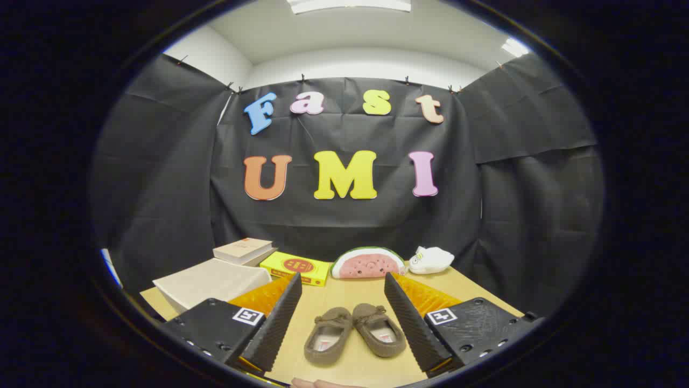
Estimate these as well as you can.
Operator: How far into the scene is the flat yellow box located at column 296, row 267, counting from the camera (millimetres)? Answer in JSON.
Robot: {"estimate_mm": 613}
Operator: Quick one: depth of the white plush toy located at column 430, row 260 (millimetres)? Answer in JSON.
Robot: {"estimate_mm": 569}
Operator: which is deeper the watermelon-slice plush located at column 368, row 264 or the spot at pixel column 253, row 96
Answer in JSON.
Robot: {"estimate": "spot at pixel column 253, row 96"}
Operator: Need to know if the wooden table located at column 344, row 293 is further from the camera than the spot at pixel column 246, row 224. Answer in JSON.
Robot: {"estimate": false}
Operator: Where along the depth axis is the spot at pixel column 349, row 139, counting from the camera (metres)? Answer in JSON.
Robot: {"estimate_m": 1.032}
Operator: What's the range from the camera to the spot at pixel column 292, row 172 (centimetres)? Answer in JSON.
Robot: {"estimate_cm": 103.8}
